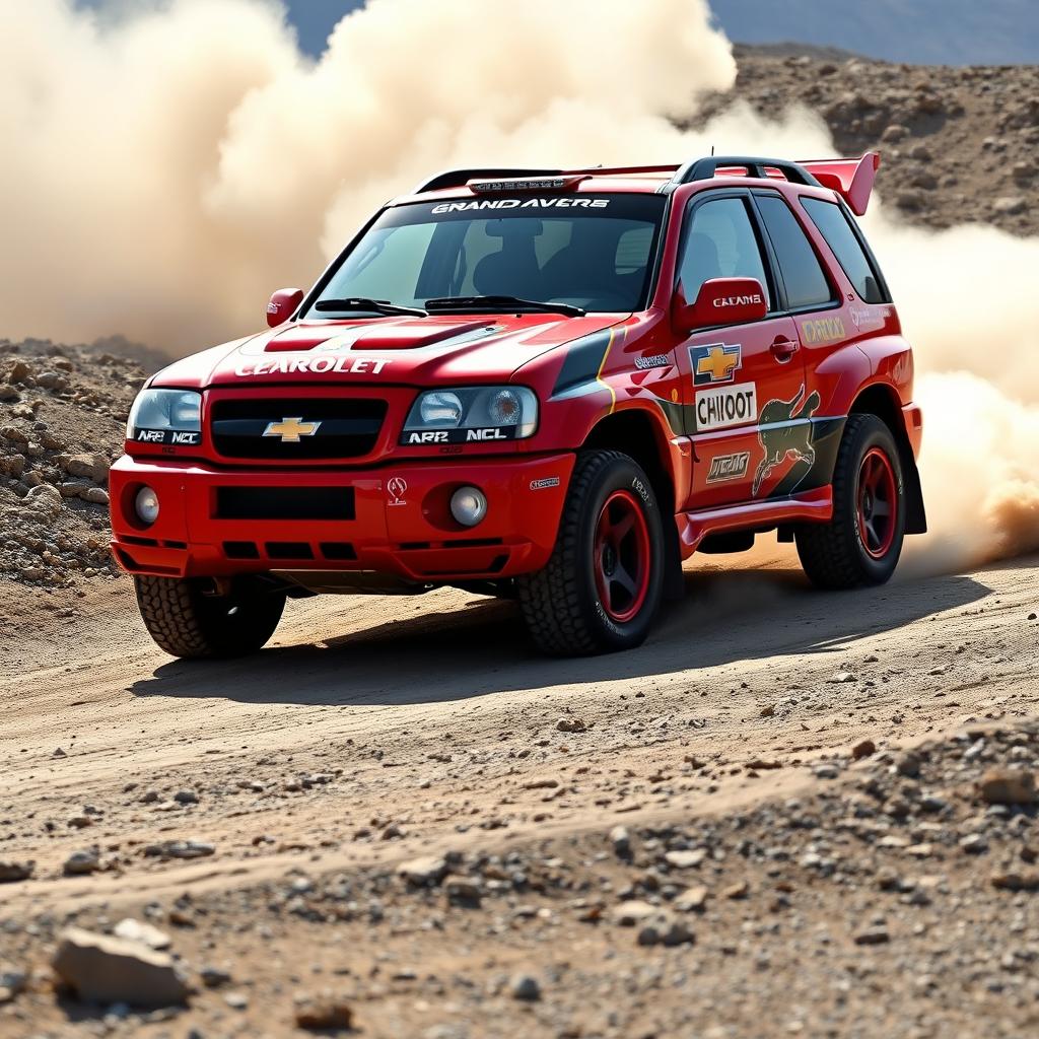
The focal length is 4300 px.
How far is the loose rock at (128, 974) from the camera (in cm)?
795.7
